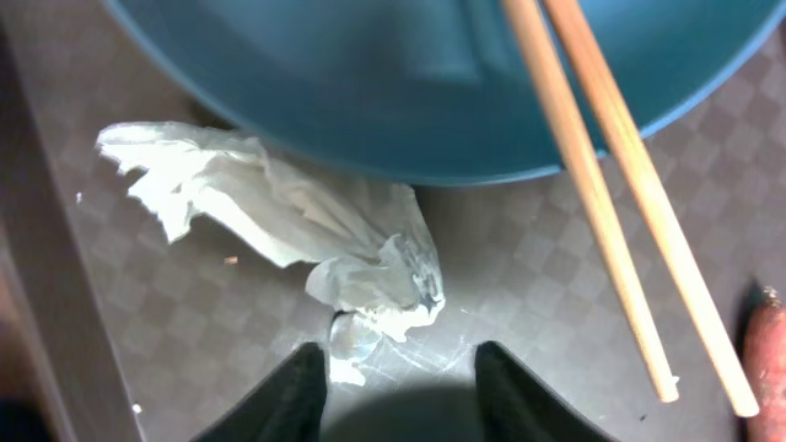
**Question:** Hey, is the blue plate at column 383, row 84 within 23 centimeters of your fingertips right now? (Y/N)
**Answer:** Y

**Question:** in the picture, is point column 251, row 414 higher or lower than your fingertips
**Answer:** lower

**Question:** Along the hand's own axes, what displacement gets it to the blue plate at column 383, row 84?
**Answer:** 0.4 centimeters to the left / 5.4 centimeters up / 7.8 centimeters forward

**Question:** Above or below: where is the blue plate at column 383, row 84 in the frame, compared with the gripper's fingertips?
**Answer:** above

